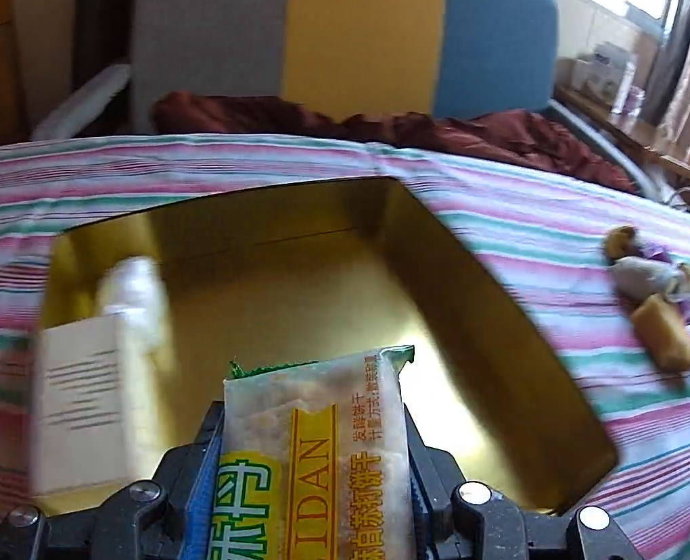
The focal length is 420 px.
From the camera, how far is the open gold tin at x=472, y=317?
28.2 cm
What depth does the camera see the white box at x=86, y=405 at?
15.1 cm
Please tell me the depth of the cracker packet at x=310, y=520 as seen from the camera.
7.6 cm
